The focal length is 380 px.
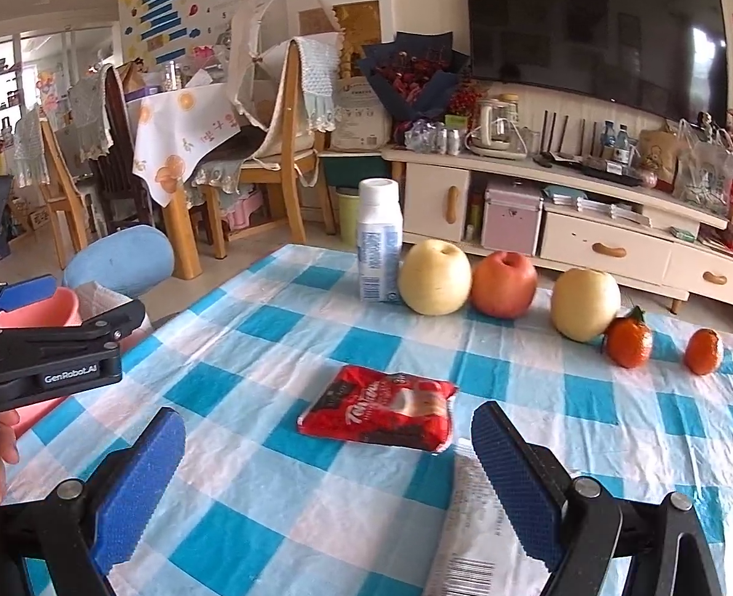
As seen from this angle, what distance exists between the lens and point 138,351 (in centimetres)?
33.6

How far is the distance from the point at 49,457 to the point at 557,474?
13.88 inches

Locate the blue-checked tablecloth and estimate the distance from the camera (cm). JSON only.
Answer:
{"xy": [272, 519], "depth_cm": 20.6}

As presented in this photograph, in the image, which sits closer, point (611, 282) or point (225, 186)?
point (611, 282)

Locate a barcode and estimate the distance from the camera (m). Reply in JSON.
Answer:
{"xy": [475, 569], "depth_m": 0.159}

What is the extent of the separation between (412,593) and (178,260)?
1.516 meters

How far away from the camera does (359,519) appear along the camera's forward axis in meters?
0.210

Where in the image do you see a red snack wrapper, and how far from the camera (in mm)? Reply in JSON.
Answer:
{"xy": [383, 409], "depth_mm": 269}

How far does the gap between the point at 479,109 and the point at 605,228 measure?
2.178 ft

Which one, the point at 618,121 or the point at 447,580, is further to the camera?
the point at 618,121

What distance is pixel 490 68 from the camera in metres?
1.283

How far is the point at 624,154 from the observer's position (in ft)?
3.843

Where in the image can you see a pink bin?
(38, 310)

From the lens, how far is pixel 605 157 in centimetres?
124.8

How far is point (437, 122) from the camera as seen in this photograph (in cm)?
136.0

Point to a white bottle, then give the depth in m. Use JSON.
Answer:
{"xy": [380, 242], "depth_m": 0.397}

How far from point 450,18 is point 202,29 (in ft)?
4.674

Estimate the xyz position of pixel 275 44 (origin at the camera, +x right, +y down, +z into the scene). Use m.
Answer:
(-0.422, -1.285, 1.549)

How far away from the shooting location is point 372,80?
4.299 ft

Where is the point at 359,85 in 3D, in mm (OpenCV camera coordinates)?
(-12, -925, 1459)

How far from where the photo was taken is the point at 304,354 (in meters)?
0.354

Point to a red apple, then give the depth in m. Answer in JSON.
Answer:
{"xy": [506, 285], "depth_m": 0.377}

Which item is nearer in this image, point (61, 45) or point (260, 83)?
point (260, 83)
